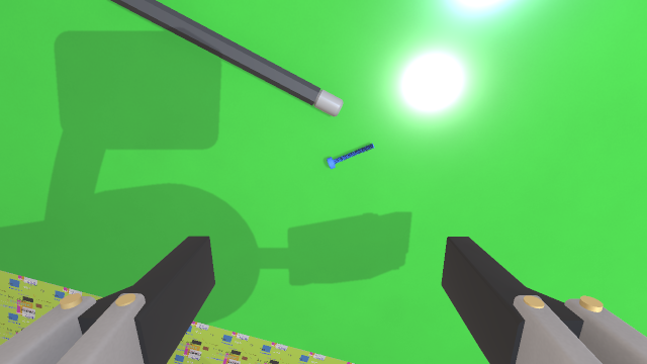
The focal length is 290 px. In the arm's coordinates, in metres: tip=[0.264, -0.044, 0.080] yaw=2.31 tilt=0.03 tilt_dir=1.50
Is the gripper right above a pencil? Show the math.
Pencil: pixel (234, 54)
Going straight down, the gripper lands at: (326, 225)
Gap right in the image ~ -0.039 m
Gap up in the image ~ 0.085 m
Image right, in the arm's axes = (cos(yaw), sin(yaw)) = (cos(2.31), sin(2.31)) = (-0.674, 0.739)
Image up, in the arm's axes = (-sin(yaw), cos(yaw)) = (-0.739, -0.674)
Move = gap right * image right + gap up * image up = -0.039 * (-0.674, 0.739) + 0.085 * (-0.739, -0.674) = (-0.037, -0.086) m
Goal = tip + move = (0.264, -0.044) + (-0.037, -0.086) = (0.227, -0.130) m
Length of the move = sqrt((-0.037)**2 + (-0.086)**2) = 0.094 m
Lined up (within 0.02 m)? 0.094 >= 0.02, so no
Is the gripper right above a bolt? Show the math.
Bolt: pixel (347, 156)
Going straight down, the gripper lands at: (326, 225)
Gap right in the image ~ 0.010 m
Gap up in the image ~ 0.039 m
Image right, in the arm's axes = (cos(yaw), sin(yaw)) = (cos(2.31), sin(2.31)) = (-0.674, 0.739)
Image up, in the arm's axes = (-sin(yaw), cos(yaw)) = (-0.739, -0.674)
Move = gap right * image right + gap up * image up = 0.010 * (-0.674, 0.739) + 0.039 * (-0.739, -0.674) = (-0.036, -0.019) m
Goal = tip + move = (0.264, -0.044) + (-0.036, -0.019) = (0.228, -0.063) m
Length of the move = sqrt((-0.036)**2 + (-0.019)**2) = 0.041 m
Lined up (within 0.02 m)? 0.041 >= 0.02, so no
